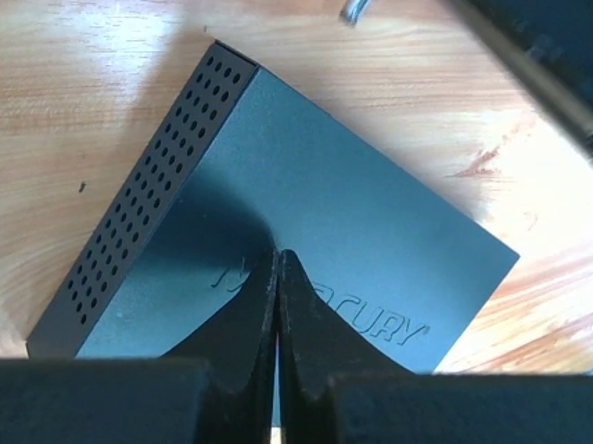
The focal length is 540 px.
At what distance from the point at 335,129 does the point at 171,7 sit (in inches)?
1.97

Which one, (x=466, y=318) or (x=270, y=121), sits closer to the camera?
(x=270, y=121)

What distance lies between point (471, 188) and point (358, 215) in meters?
0.09

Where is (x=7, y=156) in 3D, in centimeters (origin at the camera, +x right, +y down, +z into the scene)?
(-6.7, -1.5, 12.2)

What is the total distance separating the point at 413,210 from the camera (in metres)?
0.17

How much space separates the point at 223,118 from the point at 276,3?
40mm

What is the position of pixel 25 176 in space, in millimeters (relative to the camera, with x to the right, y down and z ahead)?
(-65, -11, 127)

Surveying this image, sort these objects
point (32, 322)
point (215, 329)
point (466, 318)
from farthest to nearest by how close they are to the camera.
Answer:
1. point (466, 318)
2. point (32, 322)
3. point (215, 329)

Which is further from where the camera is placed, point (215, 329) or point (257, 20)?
point (257, 20)

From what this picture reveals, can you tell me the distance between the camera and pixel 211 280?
144 mm

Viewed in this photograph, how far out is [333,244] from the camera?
15.9cm

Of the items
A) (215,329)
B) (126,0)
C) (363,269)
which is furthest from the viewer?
(363,269)

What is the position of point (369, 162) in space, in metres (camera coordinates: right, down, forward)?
(0.020, -0.017, 0.150)

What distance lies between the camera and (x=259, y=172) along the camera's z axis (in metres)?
0.13

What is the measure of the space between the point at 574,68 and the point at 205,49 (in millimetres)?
84

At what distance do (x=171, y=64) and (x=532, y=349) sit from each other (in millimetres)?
316

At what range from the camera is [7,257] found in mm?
135

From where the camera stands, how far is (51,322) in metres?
0.14

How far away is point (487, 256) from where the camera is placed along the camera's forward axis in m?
0.21

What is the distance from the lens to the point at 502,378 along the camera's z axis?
0.03m

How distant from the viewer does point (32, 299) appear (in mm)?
144

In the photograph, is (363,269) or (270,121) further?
(363,269)

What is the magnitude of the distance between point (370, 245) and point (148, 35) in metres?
0.09
